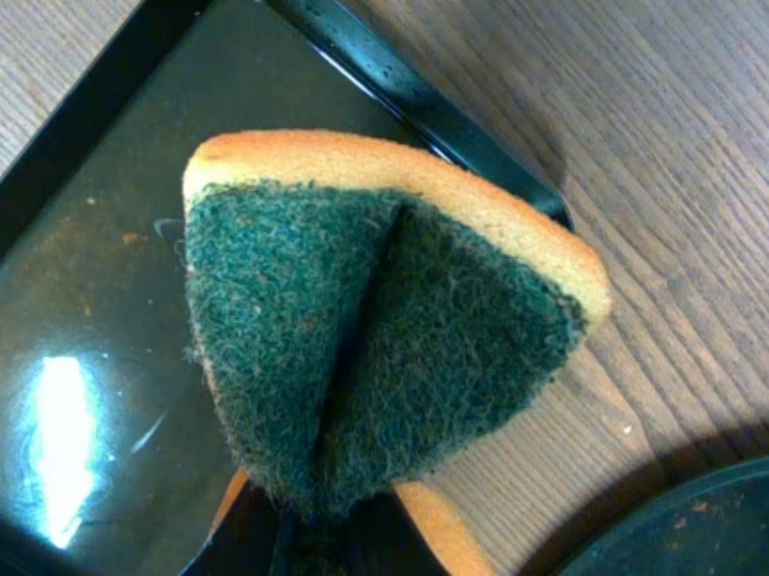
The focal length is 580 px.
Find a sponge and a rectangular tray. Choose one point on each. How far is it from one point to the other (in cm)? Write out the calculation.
Sponge: pixel (398, 298), depth ≈ 7.3 cm
Rectangular tray: pixel (6, 459), depth ≈ 25.2 cm
Gap in the image plane ≈ 16.8 cm
Depth gap = 25.2 - 7.3 = 17.9 cm
Straight-line distance = sqrt(gap in the image plane^2 + depth gap^2) = sqrt(16.8^2 + 17.9^2) = 24.5 cm
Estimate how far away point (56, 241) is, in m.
0.247
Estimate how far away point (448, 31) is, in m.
0.259
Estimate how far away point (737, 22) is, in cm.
27.2
